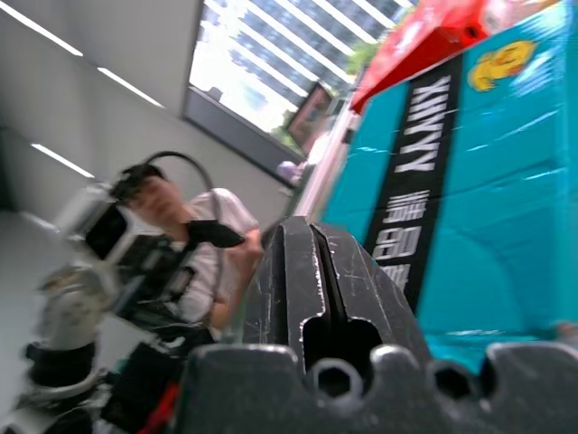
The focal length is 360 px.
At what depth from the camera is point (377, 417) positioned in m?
0.050

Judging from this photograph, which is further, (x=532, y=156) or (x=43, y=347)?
(x=43, y=347)

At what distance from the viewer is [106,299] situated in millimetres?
291

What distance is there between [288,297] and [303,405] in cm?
1.9

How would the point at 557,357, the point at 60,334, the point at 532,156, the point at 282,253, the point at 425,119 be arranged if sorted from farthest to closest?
the point at 60,334 > the point at 425,119 > the point at 532,156 > the point at 282,253 > the point at 557,357

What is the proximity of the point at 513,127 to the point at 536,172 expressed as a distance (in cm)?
3.3

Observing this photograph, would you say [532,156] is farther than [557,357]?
Yes

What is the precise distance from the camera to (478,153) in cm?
17.2

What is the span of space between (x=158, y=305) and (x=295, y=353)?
24.4 centimetres

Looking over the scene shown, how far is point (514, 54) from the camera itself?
0.626ft

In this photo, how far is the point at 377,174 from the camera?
22.4 centimetres

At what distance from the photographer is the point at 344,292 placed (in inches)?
2.62

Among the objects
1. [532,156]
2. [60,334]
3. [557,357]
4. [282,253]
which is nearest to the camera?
[557,357]

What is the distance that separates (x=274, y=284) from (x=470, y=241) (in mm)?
109

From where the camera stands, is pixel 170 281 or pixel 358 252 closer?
pixel 358 252

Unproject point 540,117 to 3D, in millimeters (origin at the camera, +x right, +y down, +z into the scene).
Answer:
(112, -44, 154)

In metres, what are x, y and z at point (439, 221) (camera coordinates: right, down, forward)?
(0.072, 0.002, 0.165)

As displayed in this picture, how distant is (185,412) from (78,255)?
26.2 centimetres

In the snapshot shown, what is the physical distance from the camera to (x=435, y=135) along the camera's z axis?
0.667ft

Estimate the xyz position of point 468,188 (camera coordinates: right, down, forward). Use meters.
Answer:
(0.085, -0.014, 0.164)

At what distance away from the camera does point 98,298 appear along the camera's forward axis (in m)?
0.322

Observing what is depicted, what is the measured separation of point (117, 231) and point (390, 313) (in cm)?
26.2

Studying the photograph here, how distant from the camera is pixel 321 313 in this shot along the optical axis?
0.062 meters
